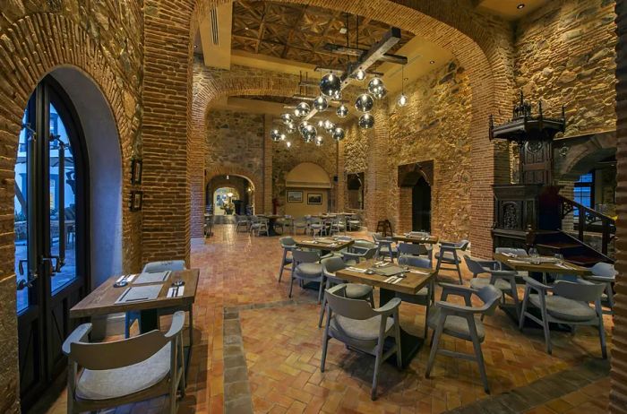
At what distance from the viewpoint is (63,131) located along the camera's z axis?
2.53 metres

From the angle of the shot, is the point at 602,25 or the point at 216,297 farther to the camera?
the point at 602,25

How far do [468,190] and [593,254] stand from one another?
2790 millimetres

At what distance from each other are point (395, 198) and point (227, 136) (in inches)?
304

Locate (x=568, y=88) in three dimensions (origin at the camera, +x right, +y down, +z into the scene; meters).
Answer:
(5.01, -2.33, 5.36)

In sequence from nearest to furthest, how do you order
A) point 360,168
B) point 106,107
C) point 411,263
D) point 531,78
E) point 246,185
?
1. point 106,107
2. point 411,263
3. point 531,78
4. point 360,168
5. point 246,185

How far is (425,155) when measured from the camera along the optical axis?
858cm

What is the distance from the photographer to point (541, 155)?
5.36 m

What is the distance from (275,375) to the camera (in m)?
2.22

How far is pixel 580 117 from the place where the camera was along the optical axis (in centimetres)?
518

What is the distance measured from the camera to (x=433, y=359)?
217 cm

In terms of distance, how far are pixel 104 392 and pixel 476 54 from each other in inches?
311

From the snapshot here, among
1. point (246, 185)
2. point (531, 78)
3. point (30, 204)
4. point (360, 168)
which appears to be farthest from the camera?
point (246, 185)

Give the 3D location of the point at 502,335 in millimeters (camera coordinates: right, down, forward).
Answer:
(2017, 1369, 2900)

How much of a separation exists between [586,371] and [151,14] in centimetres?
600

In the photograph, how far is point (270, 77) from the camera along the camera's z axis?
27.5 ft

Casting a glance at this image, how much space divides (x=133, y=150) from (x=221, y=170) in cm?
928

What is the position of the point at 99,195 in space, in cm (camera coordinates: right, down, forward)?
(-224, -12, 286)

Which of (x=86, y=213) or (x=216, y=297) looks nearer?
(x=86, y=213)

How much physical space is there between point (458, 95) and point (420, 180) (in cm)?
335

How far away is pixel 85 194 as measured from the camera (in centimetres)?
279

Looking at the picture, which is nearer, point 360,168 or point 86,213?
point 86,213

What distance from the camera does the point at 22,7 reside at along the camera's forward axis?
54.9 inches
